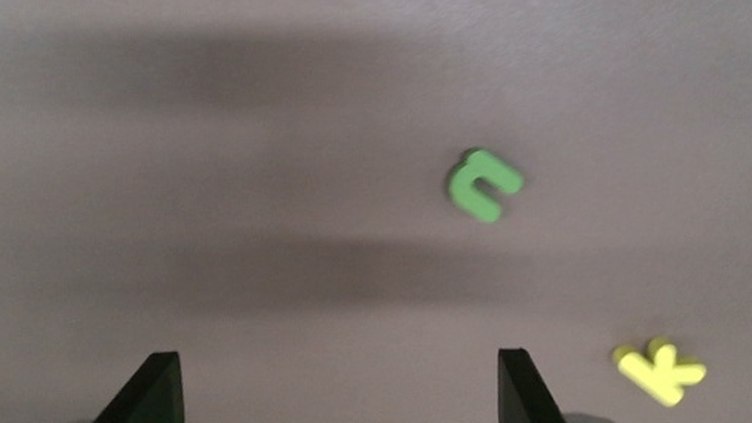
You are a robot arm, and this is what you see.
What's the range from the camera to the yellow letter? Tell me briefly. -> Its depth is about 0.240 m.
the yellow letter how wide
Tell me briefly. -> It measures about 0.031 m.
